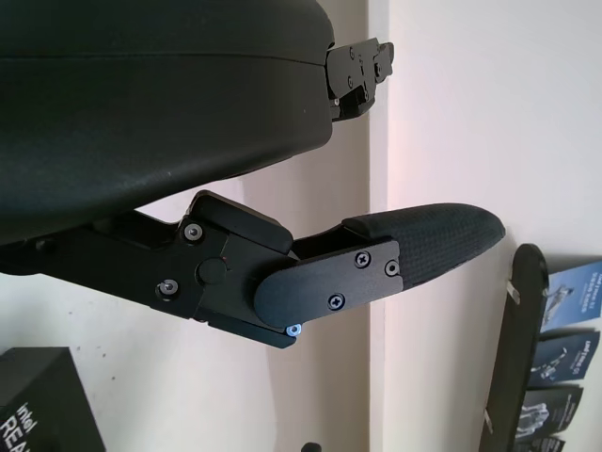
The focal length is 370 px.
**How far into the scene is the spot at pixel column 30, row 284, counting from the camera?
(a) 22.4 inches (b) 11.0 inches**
(b) 11.0 inches

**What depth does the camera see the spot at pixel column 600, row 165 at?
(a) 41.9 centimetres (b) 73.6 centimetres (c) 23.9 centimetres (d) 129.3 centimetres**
(a) 41.9 centimetres

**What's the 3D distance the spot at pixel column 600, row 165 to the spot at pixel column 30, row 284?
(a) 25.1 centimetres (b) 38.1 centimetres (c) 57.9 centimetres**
(c) 57.9 centimetres

